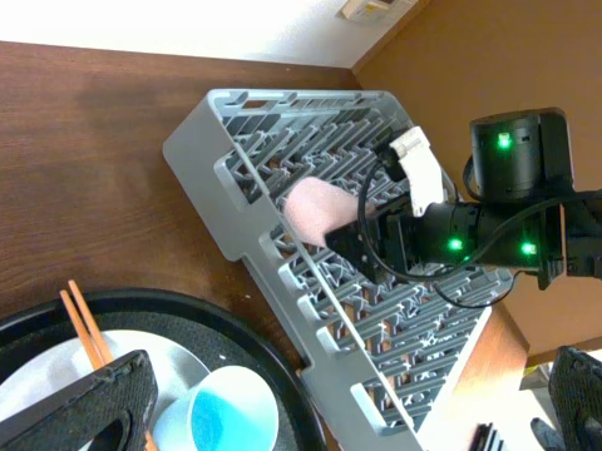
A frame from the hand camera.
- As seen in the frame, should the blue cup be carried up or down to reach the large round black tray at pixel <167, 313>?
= up
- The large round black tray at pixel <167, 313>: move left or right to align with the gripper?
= right
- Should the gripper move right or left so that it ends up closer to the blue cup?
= left
